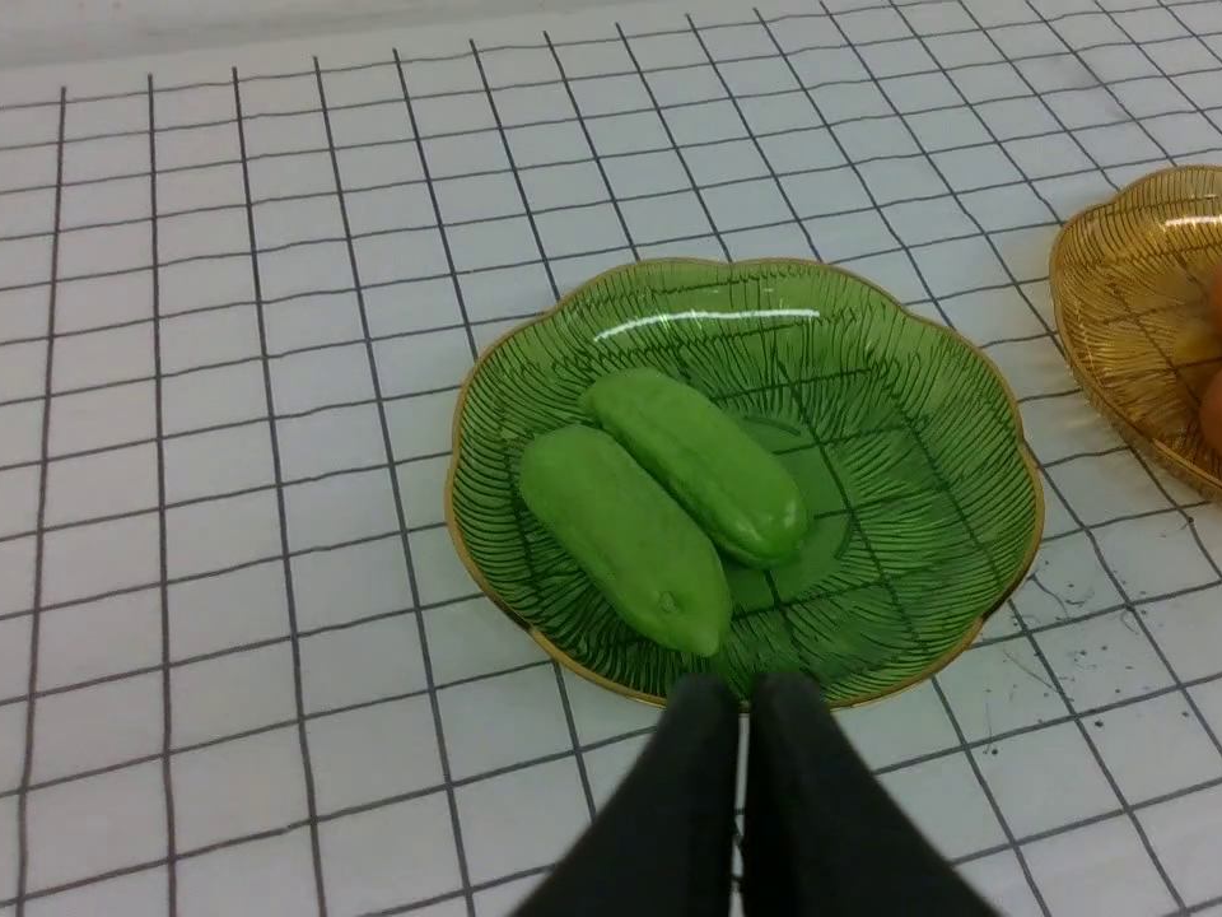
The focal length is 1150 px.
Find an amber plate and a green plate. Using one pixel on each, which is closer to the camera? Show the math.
Amber plate: pixel (1139, 246), depth ≈ 61.5 cm
Green plate: pixel (862, 390), depth ≈ 55.6 cm
Depths: 55.6 < 61.5
Closer to the camera: green plate
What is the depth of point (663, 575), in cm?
43.7
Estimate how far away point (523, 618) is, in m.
0.444
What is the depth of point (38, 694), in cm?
43.7
